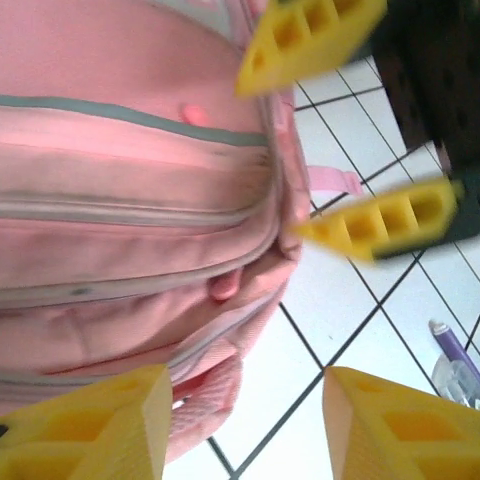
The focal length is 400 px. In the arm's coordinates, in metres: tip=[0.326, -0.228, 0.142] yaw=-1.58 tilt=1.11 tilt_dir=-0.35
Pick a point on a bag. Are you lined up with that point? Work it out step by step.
Bag: pixel (112, 200)
Where the gripper would land, going straight down: (131, 420)
Error right in the picture ≈ -0.026 m
Error up in the picture ≈ 0.088 m
Picture right, in the arm's axes = (cos(yaw), sin(yaw)) = (cos(-1.58), sin(-1.58)) = (-0.009, -1.000)
Picture up, in the arm's axes = (-sin(yaw), cos(yaw)) = (1.000, -0.009)
Move = error right · picture right + error up · picture up = -0.026 · (-0.009, -1.000) + 0.088 · (1.000, -0.009) = (0.088, 0.025) m
Goal = tip + move = (0.326, -0.228) + (0.088, 0.025) = (0.414, -0.203) m
Length of the move = √(0.088² + 0.025²) = 0.091 m
Lined up (within 0.02 m)? 0.091 ≥ 0.02, so no
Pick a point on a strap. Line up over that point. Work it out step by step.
Strap: pixel (329, 179)
Where the gripper would land, going straight down: (131, 420)
Error right in the picture ≈ 0.182 m
Error up in the picture ≈ 0.235 m
Picture right, in the arm's axes = (cos(yaw), sin(yaw)) = (cos(-1.58), sin(-1.58)) = (-0.009, -1.000)
Picture up, in the arm's axes = (-sin(yaw), cos(yaw)) = (1.000, -0.009)
Move = error right · picture right + error up · picture up = 0.182 · (-0.009, -1.000) + 0.235 · (1.000, -0.009) = (0.233, -0.184) m
Goal = tip + move = (0.326, -0.228) + (0.233, -0.184) = (0.559, -0.412) m
Length of the move = √(0.233² + (-0.184)²) = 0.297 m
Lined up before moving (within 0.02 m)? 0.297 ≥ 0.02, so no
